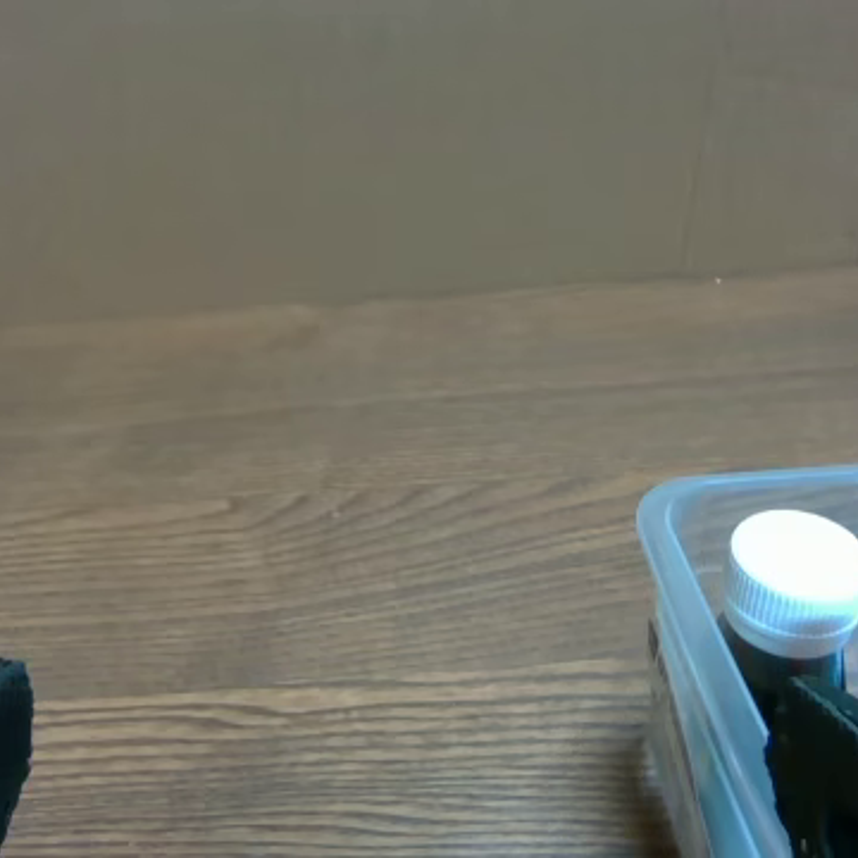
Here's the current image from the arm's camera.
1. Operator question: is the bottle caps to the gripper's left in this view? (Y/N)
N
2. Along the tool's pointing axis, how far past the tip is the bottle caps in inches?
2.7 inches
